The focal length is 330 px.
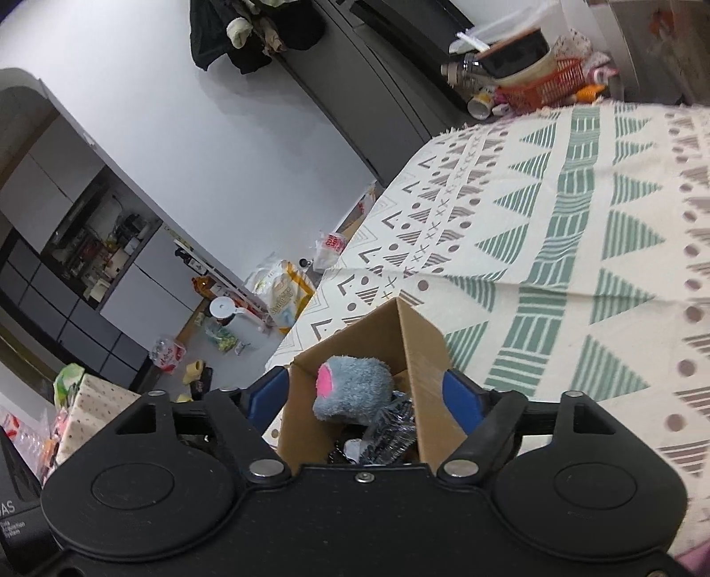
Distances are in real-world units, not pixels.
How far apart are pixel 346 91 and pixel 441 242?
3.998ft

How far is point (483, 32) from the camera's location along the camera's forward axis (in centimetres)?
55.1

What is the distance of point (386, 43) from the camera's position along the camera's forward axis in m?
0.656

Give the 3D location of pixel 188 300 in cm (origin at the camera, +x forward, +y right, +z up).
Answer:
(229.8, -135.7, -6.4)

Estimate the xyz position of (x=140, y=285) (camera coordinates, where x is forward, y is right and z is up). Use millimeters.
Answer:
(2047, -1654, 53)

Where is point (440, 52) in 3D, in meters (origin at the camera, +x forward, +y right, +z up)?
(0.606, 0.175, 0.555)

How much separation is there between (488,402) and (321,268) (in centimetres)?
141.2

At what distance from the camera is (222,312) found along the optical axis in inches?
55.68

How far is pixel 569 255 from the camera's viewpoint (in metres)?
0.299

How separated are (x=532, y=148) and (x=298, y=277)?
1.060 meters

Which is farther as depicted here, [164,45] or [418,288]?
[164,45]

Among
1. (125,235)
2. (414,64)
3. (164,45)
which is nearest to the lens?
(414,64)

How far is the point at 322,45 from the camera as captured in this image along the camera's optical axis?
1123mm

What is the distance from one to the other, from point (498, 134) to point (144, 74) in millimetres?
1383

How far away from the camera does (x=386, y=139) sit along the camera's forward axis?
58.32 inches

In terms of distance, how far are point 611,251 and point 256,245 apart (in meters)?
1.359

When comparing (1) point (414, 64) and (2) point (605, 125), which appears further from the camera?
(1) point (414, 64)

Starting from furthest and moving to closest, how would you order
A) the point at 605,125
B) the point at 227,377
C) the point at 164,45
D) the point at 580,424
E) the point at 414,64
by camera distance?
the point at 227,377
the point at 164,45
the point at 414,64
the point at 605,125
the point at 580,424

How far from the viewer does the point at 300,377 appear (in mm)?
360

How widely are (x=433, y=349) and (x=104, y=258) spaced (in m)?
2.814

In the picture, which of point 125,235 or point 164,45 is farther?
point 125,235

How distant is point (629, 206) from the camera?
27.5cm

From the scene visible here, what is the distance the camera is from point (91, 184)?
177.9cm
